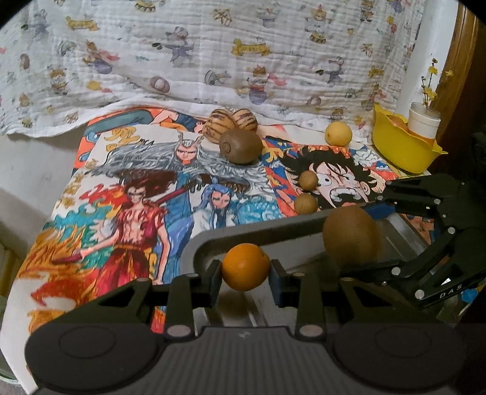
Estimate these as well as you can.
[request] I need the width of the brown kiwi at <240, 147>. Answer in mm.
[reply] Best guess: 61 millimetres.
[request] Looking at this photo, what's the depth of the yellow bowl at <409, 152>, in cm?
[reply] Around 38.7 centimetres.
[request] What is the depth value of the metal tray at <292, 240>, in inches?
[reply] About 9.0 inches from the camera.
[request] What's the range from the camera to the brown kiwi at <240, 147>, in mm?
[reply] 286 millimetres, roughly.
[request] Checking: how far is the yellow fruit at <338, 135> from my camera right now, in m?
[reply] About 0.406 metres from the camera.
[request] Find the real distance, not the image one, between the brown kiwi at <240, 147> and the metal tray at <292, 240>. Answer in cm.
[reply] I get 13.9 centimetres.
